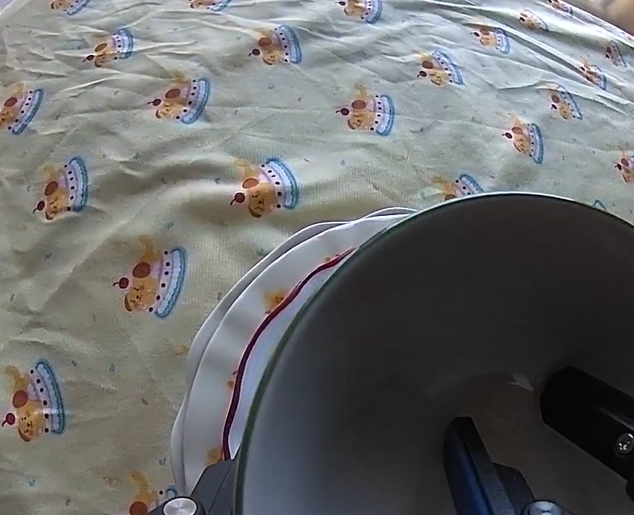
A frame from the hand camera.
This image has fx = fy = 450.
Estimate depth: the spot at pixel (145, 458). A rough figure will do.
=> 18 cm
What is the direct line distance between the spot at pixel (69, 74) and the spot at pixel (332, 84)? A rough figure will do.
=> 18 cm
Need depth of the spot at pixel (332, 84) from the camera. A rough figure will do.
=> 28 cm
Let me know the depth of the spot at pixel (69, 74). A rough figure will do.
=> 25 cm
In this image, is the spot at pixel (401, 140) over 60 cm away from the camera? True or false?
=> false
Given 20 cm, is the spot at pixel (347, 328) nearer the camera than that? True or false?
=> true
